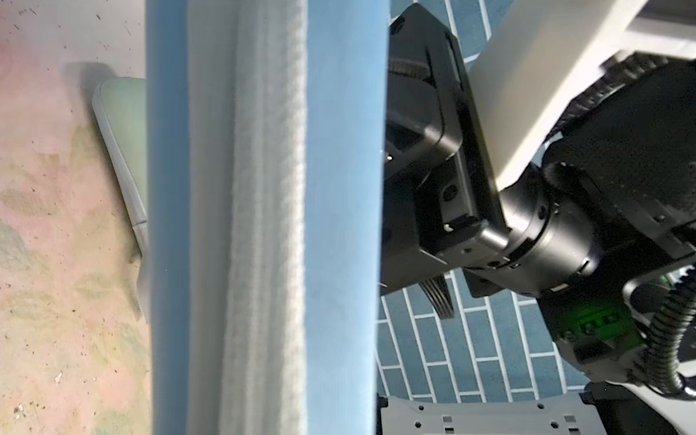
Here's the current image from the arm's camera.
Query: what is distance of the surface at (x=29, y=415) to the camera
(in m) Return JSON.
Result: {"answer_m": 0.207}
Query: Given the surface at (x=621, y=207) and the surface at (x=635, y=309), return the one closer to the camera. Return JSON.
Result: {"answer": "surface at (x=621, y=207)"}
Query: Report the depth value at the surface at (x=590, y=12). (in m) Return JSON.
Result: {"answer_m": 0.118}
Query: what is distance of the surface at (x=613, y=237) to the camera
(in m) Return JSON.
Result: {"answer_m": 0.204}
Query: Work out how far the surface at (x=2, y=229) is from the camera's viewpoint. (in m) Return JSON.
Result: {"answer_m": 0.209}
